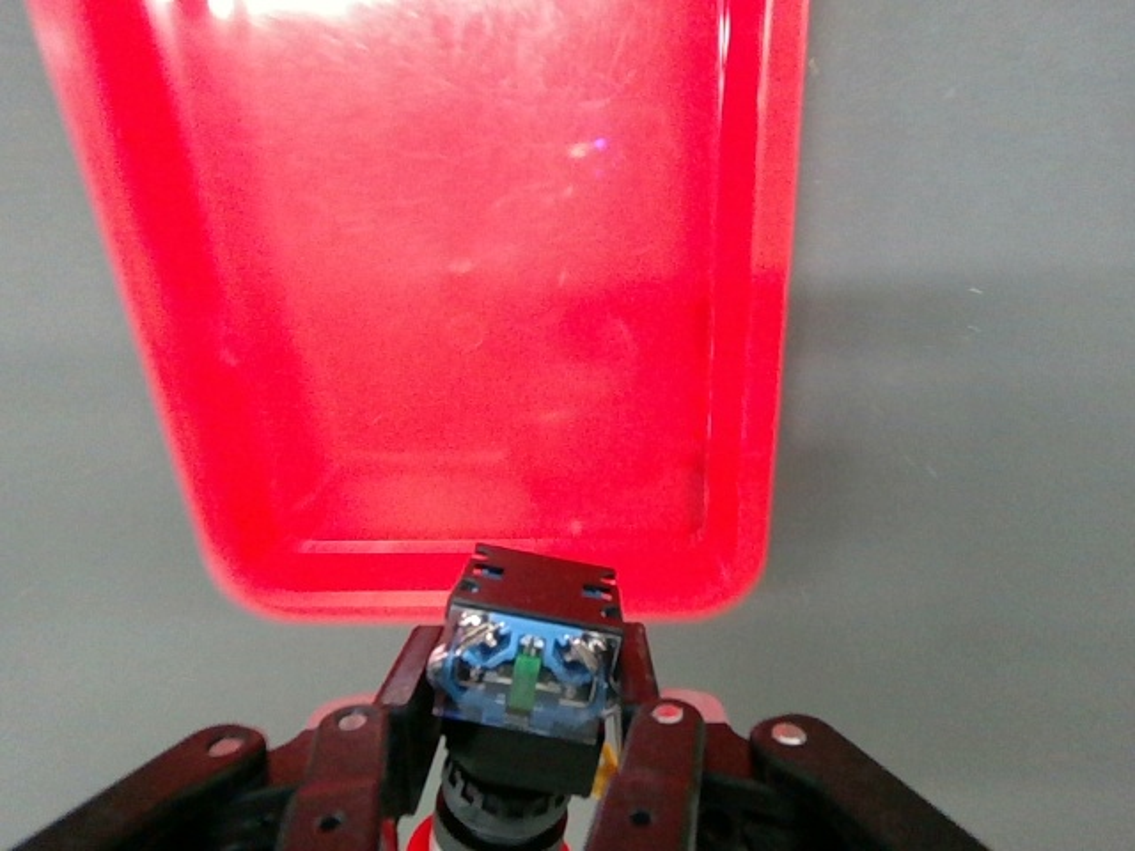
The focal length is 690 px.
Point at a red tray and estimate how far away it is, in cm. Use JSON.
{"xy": [451, 252], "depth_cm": 28.9}
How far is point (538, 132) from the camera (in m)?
0.269
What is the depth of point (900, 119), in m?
0.262
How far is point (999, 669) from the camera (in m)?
0.363
